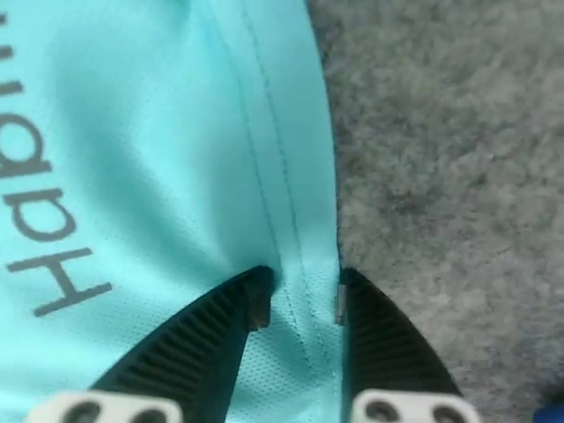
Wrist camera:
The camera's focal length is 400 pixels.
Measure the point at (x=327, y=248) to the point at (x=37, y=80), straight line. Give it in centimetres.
9.2 cm
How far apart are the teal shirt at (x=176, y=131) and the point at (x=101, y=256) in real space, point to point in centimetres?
4.8 cm
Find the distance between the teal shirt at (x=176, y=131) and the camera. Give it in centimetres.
11.0 cm
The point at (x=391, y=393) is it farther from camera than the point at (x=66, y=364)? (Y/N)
N
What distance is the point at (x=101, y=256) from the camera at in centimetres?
12.6 cm
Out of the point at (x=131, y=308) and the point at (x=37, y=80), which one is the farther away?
the point at (x=131, y=308)
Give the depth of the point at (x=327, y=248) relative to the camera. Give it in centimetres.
12.3 cm
